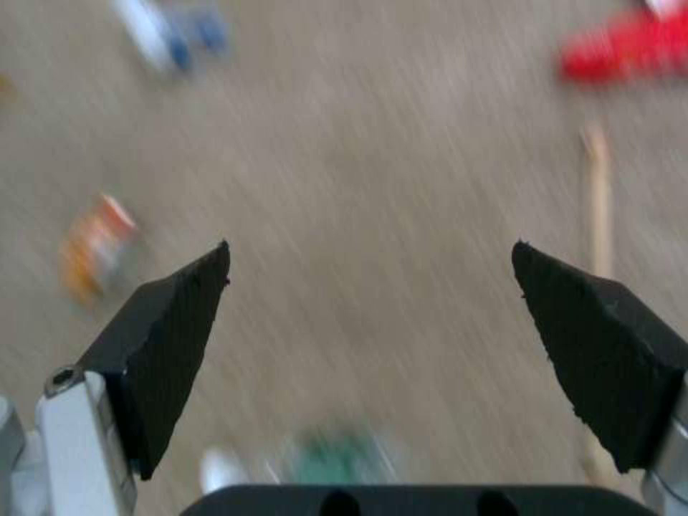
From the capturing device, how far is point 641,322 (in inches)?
3.24

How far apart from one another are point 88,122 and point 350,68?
0.379m

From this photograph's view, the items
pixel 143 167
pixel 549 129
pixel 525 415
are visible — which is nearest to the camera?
pixel 525 415

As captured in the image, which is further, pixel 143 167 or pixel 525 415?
pixel 143 167

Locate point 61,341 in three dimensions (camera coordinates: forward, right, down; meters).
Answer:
(0.387, -0.325, 0.076)

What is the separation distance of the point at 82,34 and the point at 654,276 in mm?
793

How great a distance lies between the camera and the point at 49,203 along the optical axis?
45.3 cm

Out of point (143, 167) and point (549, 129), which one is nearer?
point (549, 129)

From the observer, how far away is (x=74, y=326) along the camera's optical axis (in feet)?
1.281

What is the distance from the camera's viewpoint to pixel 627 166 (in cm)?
34.2

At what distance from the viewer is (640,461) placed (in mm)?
78

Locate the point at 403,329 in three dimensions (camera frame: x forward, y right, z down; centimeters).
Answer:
(33.0, 5.4, 5.4)

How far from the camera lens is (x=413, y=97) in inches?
16.05

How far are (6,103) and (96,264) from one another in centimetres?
33.1

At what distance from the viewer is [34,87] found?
0.530 m

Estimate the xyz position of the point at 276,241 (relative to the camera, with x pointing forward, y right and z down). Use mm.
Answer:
(381, -77, -10)

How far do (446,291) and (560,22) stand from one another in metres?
0.287

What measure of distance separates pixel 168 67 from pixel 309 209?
29.1 centimetres

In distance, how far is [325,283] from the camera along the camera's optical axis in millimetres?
357

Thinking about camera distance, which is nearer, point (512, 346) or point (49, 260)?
point (512, 346)

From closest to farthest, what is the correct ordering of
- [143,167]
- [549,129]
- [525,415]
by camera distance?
[525,415], [549,129], [143,167]

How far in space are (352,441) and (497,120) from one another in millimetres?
294

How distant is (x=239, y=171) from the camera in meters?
0.417
